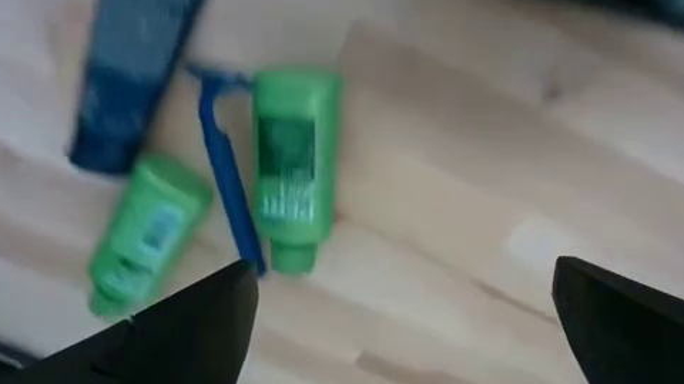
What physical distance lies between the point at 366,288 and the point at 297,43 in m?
0.131

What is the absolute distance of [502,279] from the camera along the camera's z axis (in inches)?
9.48

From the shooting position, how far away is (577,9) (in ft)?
0.617

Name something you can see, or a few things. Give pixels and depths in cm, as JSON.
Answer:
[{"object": "dark flat tube", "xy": [136, 66], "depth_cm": 20.8}, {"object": "blue razor", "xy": [225, 179], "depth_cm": 22.0}]

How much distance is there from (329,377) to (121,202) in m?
0.156

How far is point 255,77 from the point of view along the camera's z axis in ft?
0.649

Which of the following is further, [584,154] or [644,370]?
[584,154]

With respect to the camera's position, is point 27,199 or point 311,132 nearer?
point 311,132

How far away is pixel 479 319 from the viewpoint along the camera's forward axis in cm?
25.2

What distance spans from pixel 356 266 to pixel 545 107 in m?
0.123

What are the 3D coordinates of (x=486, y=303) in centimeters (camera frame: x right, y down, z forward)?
(7.9, 6.1, 24.8)

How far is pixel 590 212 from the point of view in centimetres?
22.0

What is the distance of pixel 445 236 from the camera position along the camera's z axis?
236 millimetres

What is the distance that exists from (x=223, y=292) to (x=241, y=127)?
0.152 metres

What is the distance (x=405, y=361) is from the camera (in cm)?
27.0

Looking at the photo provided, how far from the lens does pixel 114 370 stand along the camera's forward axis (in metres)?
0.061

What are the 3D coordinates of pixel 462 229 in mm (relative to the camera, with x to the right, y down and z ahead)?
(62, 19, 233)

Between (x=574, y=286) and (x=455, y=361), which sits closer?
(x=574, y=286)
